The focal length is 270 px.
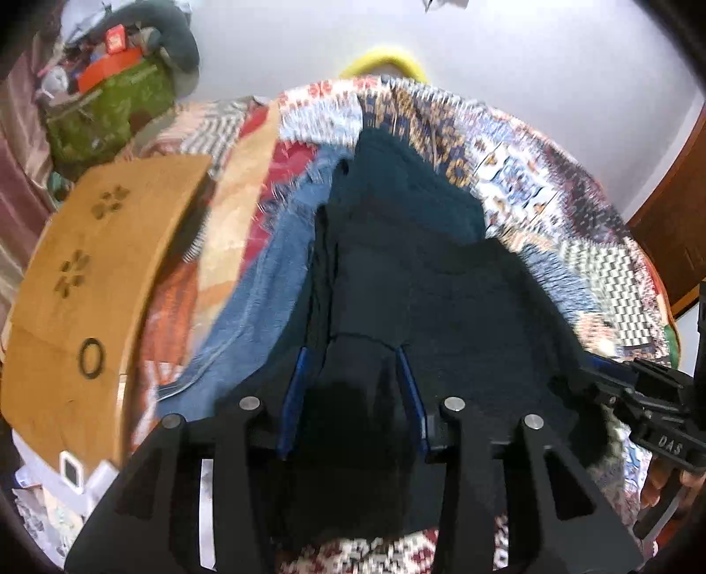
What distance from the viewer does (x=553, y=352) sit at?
158 millimetres

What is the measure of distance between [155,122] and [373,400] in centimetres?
78.4

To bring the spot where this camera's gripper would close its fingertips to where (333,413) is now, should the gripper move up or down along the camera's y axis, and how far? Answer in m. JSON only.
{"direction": "down", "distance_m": 0.023}

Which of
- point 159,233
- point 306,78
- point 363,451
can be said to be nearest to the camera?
point 363,451

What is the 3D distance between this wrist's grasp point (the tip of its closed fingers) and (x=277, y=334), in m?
0.067

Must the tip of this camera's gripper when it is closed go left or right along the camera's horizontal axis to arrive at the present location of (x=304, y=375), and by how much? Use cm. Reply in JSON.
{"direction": "left", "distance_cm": 1.8}

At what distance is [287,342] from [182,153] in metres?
0.441

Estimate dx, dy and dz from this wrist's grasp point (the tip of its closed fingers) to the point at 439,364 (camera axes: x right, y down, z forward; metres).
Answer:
(0.052, 0.014, 0.025)

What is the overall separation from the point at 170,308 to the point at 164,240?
81mm

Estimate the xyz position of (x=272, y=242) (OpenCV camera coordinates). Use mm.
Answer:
(-64, -33, 204)

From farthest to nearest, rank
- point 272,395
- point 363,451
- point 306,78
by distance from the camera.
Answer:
point 306,78, point 363,451, point 272,395

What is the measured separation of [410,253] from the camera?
0.637 ft

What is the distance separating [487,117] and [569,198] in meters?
0.226

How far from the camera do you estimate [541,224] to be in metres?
0.351

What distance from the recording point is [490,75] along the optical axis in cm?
83.5

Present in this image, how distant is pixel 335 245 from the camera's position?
0.181 m

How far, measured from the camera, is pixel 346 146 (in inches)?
10.79

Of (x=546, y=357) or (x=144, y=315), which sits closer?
(x=546, y=357)

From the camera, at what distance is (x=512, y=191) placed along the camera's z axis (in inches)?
14.69

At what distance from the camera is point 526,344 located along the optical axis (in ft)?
0.548

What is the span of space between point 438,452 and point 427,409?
15 mm

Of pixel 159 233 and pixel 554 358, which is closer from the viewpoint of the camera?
pixel 554 358

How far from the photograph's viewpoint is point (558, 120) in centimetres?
93.3

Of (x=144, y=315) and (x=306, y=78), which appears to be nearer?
(x=144, y=315)

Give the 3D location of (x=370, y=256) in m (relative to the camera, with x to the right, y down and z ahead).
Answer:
(0.011, -0.018, 0.176)

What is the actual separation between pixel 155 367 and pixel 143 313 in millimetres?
59

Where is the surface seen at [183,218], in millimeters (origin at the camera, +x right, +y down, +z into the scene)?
(-224, -86, 296)
